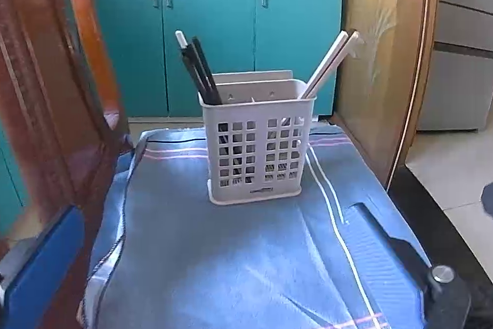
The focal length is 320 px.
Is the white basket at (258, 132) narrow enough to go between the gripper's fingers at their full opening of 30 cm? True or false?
True.
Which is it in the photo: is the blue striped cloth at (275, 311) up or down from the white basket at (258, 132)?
Down.
